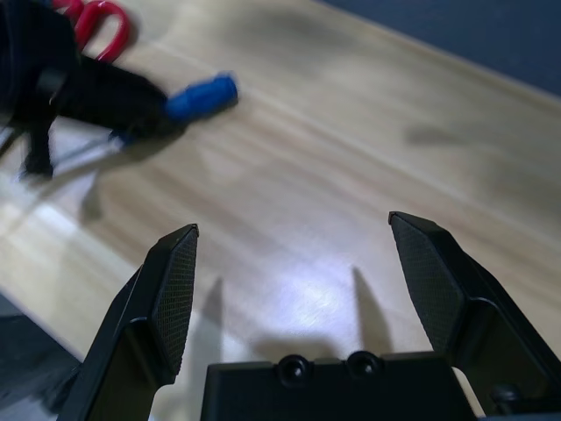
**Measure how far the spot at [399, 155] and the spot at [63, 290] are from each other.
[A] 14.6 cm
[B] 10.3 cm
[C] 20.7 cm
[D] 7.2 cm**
C

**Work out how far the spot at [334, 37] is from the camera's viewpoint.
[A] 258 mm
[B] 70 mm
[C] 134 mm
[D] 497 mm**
A

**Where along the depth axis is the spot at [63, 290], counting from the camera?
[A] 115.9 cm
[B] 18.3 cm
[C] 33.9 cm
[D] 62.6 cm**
B

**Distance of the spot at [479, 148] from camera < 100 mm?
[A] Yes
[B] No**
B

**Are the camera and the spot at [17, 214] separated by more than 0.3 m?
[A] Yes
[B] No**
B

